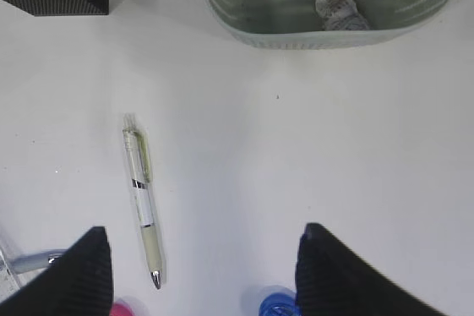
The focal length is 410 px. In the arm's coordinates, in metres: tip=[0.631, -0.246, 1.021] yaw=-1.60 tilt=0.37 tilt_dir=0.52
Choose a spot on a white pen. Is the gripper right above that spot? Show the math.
White pen: at (134, 144)
Where the gripper would land: (250, 150)
Gap right in the picture ~ -0.098 m
Gap up in the picture ~ 0.003 m
Picture right, in the arm's axes = (cos(yaw), sin(yaw)) = (cos(-1.60), sin(-1.60)) = (-0.029, -1.000)
Picture up, in the arm's axes = (-sin(yaw), cos(yaw)) = (1.000, -0.029)
Move = gap right * picture right + gap up * picture up = -0.098 * (-0.029, -1.000) + 0.003 * (1.000, -0.029) = (0.006, 0.098) m
Goal = tip + move = (0.631, -0.246) + (0.006, 0.098) = (0.637, -0.148) m
Distance to move = sqrt(0.006**2 + 0.098**2) = 0.098 m
Lined up (within 0.02 m)? 0.098 >= 0.02, so no
